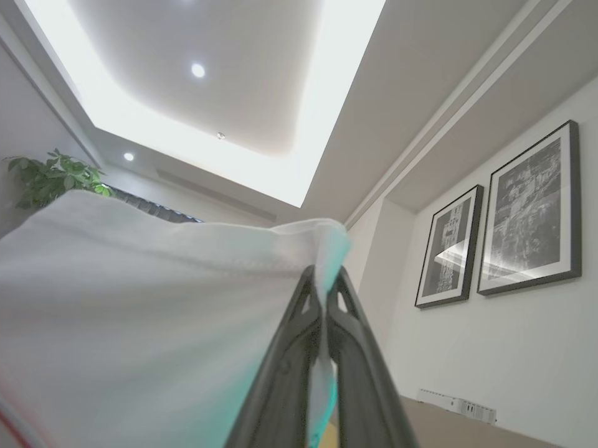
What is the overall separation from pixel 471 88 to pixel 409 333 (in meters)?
1.411

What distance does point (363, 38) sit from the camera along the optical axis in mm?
1797

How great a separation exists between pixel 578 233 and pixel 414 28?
4.209 ft

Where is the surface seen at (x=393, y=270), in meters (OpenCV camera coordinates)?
(0.696, 0.348, 2.205)

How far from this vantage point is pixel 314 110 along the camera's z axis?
2335mm

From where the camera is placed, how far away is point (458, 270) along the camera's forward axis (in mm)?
1488

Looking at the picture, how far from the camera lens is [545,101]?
4.587 feet

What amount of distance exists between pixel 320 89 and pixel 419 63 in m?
0.672

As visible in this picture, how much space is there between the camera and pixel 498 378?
1.009 m

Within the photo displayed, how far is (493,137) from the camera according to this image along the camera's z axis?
1656mm

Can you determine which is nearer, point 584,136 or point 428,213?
point 584,136

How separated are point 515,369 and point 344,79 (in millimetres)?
1866

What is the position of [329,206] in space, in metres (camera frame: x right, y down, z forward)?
(0.327, -0.176, 3.240)

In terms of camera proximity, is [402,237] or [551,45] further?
[402,237]

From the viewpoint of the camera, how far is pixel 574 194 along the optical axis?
103.1cm

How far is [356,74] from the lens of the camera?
1951mm

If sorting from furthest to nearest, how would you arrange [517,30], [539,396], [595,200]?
1. [517,30]
2. [595,200]
3. [539,396]

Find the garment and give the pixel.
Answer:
(128, 311)
